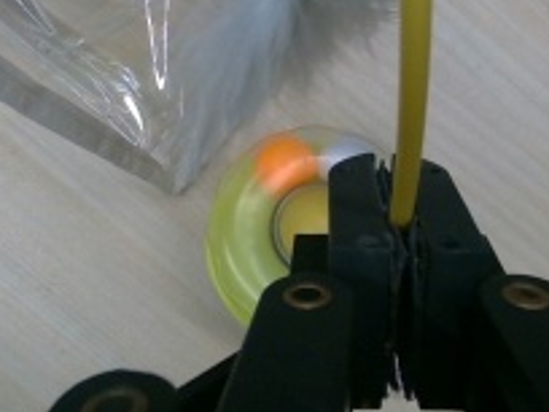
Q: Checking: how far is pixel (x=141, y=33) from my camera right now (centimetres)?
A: I'd estimate 28.2 cm.
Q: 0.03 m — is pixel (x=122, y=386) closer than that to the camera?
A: no
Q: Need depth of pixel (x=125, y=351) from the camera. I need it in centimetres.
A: Depth: 28.1 cm.
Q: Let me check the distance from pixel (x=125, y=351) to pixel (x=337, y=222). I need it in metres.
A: Just about 0.217 m.
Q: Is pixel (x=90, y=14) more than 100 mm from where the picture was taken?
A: yes
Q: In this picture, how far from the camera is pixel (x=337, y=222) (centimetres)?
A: Roughly 8.8 cm.
